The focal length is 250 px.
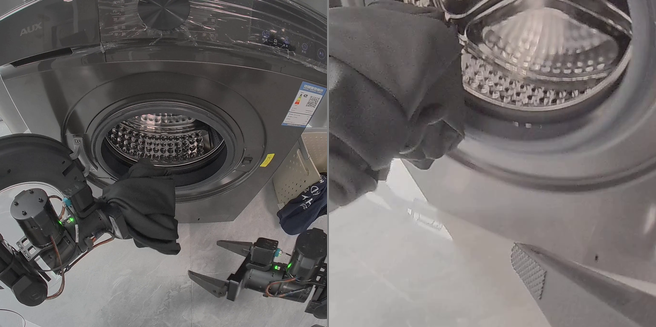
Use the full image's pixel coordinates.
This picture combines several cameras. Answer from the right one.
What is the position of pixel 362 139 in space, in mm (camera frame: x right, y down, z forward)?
(-74, -13, 132)

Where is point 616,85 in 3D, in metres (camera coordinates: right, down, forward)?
(0.144, -0.081, 0.281)

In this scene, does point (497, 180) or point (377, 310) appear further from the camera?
point (377, 310)

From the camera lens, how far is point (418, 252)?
2.009 ft

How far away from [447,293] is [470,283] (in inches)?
2.13

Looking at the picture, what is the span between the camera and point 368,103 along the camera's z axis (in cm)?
13.1

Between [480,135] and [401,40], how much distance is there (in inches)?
9.03

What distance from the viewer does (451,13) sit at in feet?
1.73

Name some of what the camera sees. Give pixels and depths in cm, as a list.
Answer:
- garment (360, 88): 12.6 cm

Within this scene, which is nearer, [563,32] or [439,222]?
[563,32]

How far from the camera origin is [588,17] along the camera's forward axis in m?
0.44

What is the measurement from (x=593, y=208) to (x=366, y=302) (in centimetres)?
53.3

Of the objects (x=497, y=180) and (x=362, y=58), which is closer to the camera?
(x=362, y=58)

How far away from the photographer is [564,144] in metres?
0.30

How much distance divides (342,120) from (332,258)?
0.70m

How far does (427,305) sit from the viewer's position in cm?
51.3

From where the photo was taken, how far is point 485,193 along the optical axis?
47.3 centimetres

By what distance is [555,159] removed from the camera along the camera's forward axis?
32.8 cm
